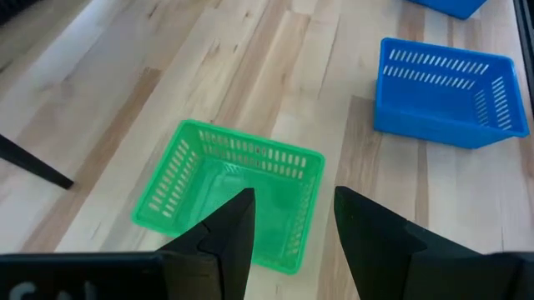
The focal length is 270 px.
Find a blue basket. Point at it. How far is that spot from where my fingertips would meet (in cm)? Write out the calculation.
Where the fingertips would meet: at (294, 199), depth ≈ 11.0 cm
Blue basket: at (449, 102), depth ≈ 36.0 cm
Ahead = object depth - fingertip depth = 36.0 - 11.0 = 25.0 cm
Right of the fingertips ≈ 23.2 cm
Down from the fingertips ≈ -8.6 cm
Straight-line distance = sqrt(ahead^2 + right^2 + down^2) = sqrt(25.0^2 + 23.2^2 + (-8.6)^2) = 35.2 cm
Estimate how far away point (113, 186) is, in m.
0.310
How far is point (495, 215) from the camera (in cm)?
29.4
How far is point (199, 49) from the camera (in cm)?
40.7
